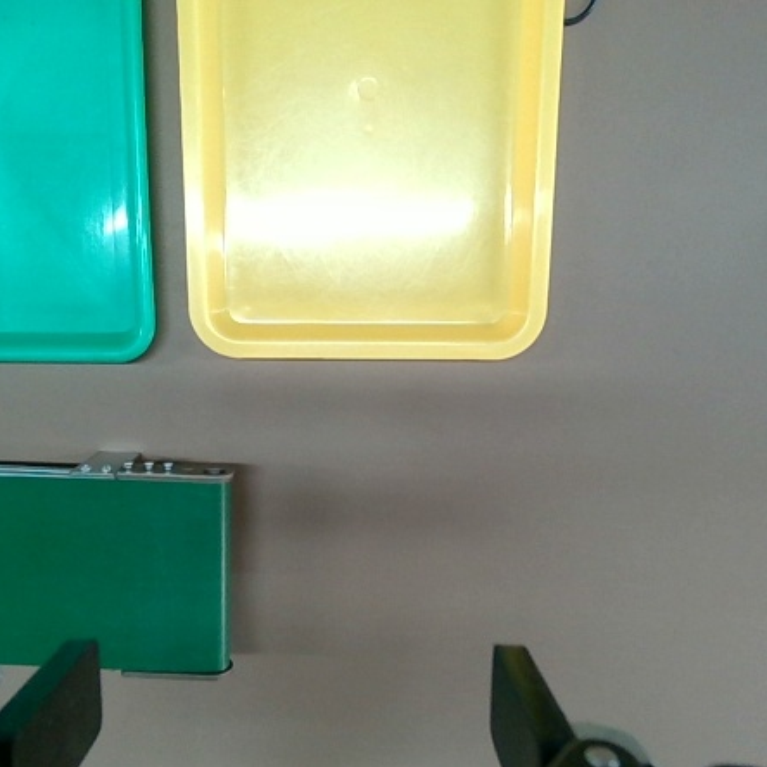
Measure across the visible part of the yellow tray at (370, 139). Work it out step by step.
Physical size: about 26.2 cm
Opposite edges: (185, 179), (551, 179)
Apparent size = 551 - 185 = 366 px
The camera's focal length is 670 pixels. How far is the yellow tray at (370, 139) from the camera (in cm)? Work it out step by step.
Depth = focal length * physical size / apparent size = 670 * 26.2 / 366 = 48.0 cm
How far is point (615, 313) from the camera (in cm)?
51.6
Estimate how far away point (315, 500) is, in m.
0.545
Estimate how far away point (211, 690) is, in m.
0.578
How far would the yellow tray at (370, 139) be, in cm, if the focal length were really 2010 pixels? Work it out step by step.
Depth = focal length * physical size / apparent size = 2010 * 26.2 / 366 = 143.9 cm
